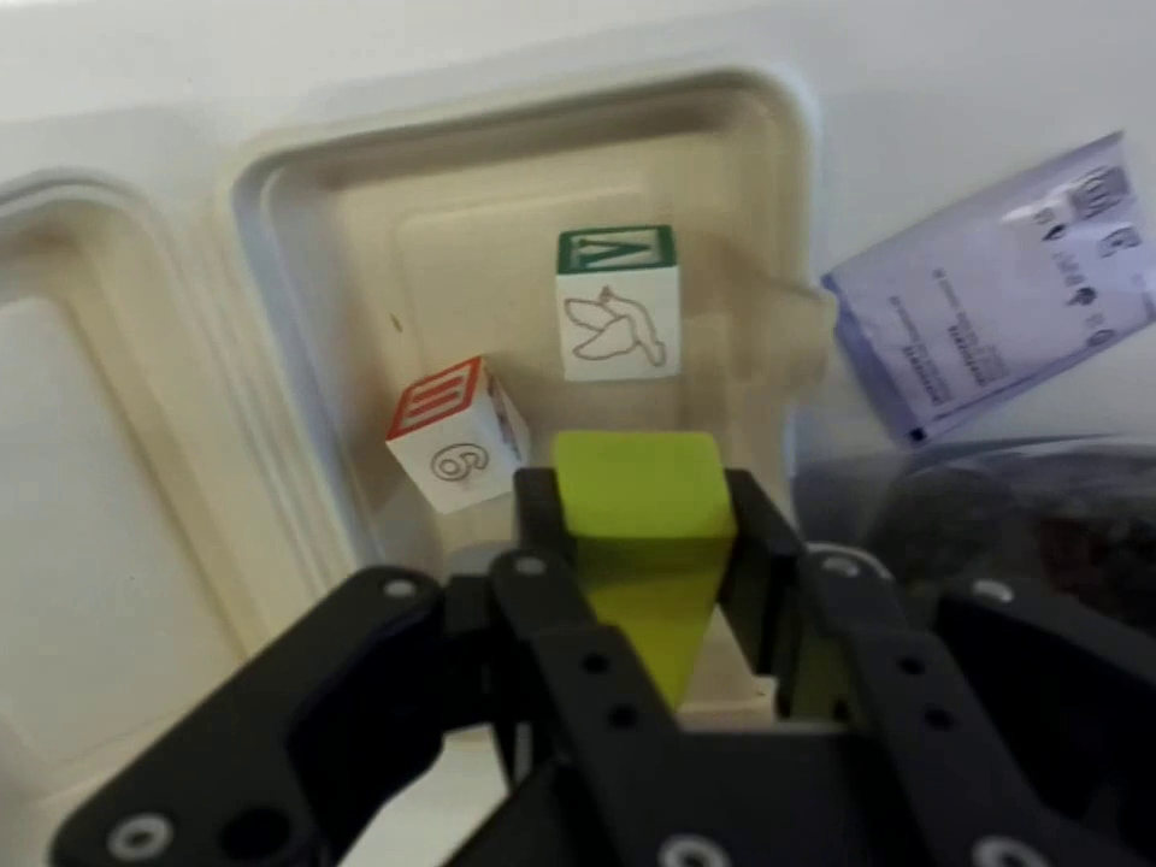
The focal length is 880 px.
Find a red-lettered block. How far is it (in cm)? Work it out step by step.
Location: (459, 441)
Opposite edges: (420, 380), (497, 495)
Span in pixels = √((497 − 420)² + (495 − 380)²) = 138 px
Physical span ≈ 4.3 cm
Depth = focal length × physical span ÷ span in pixels = 880 × 4.3 ÷ 138 = 27.4 cm
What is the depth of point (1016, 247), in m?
0.233
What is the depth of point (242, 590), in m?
0.325
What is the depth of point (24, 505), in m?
0.284
